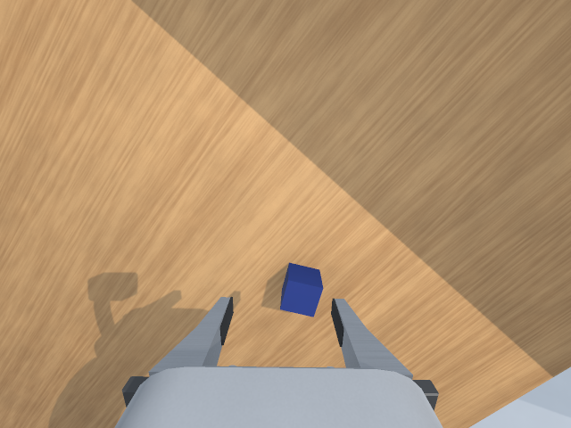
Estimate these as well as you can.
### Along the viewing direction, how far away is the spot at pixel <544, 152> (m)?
0.237 m

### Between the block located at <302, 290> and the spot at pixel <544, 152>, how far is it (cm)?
28.1 cm

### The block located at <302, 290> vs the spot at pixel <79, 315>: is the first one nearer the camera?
yes

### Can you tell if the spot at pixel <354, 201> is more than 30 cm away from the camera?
no

